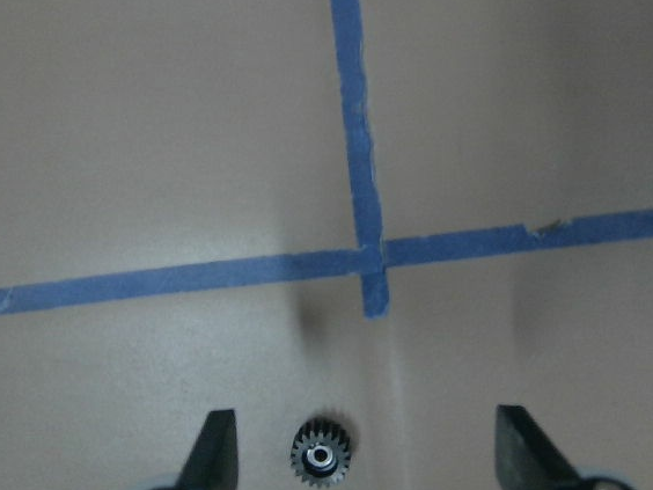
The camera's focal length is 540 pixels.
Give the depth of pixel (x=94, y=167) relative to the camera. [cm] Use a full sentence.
From the viewpoint of this photo, pixel (x=94, y=167) is 19.7 cm away.
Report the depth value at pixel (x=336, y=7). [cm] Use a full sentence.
The distance between the lens and pixel (x=336, y=7) is 18.5 cm.
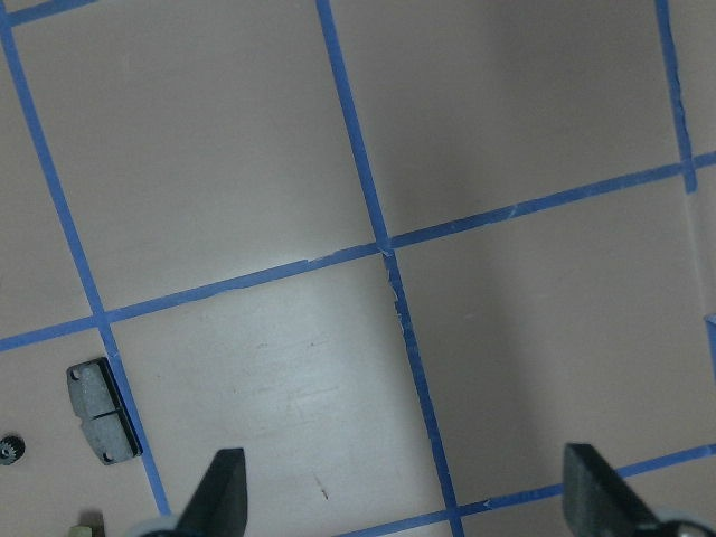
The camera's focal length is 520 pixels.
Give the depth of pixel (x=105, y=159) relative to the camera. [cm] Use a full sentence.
From the viewpoint of this photo, pixel (x=105, y=159) is 40.8 cm away.
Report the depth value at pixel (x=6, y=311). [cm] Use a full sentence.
The distance between the lens and pixel (x=6, y=311) is 42.6 cm.
